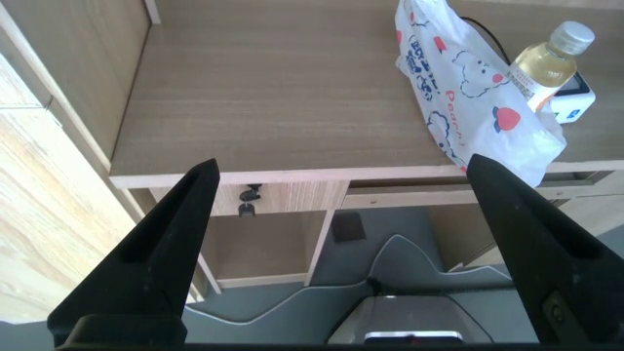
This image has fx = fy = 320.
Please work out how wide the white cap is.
Looks like 0.040 m.
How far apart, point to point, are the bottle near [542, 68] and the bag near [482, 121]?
Close to 0.109 m.
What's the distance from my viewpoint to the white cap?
About 0.361 m from the camera.
